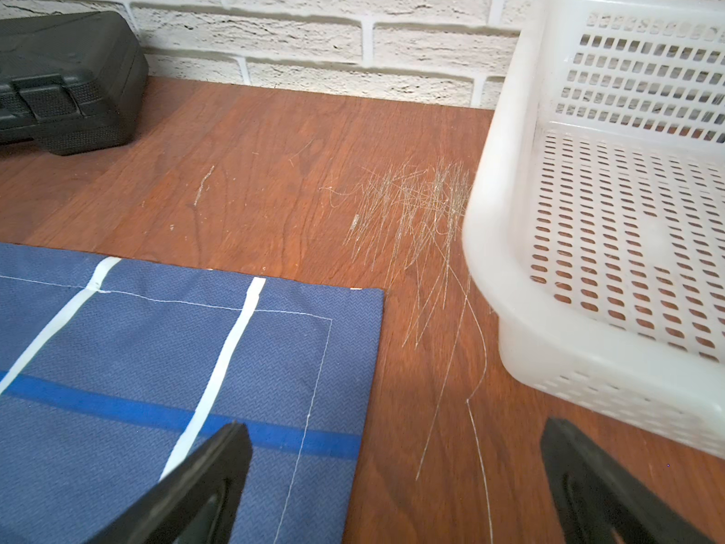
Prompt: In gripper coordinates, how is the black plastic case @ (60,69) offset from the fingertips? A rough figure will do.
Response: Left: 29 cm; up: 11 cm; forward: 23 cm.

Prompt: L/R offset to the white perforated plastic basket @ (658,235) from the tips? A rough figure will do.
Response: Right: 19 cm.

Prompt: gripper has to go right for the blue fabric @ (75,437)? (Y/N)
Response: N.

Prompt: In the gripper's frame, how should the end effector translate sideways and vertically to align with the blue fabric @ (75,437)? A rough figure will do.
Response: Left: 16 cm; down: 5 cm.

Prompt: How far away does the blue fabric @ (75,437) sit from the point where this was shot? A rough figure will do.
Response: 15 cm.

